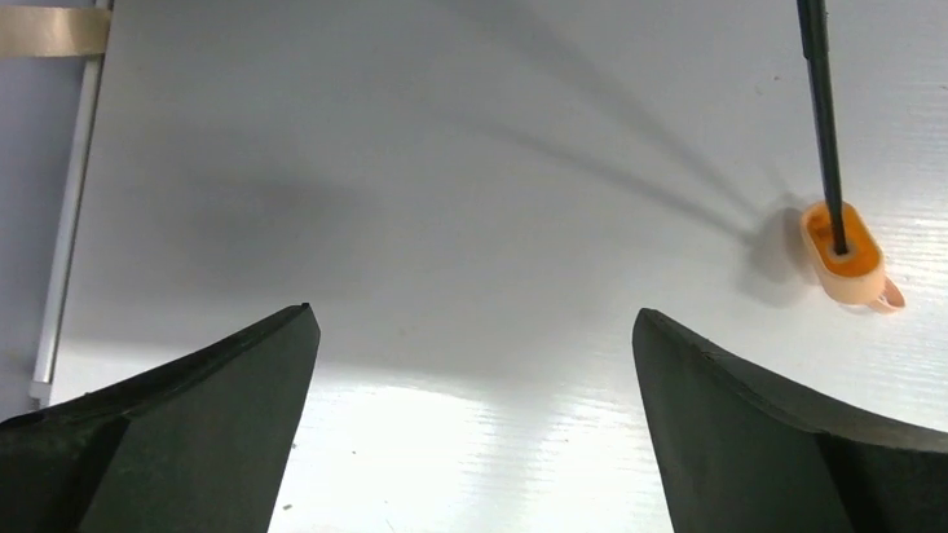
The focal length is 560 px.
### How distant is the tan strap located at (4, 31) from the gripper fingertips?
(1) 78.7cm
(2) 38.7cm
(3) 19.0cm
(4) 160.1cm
2

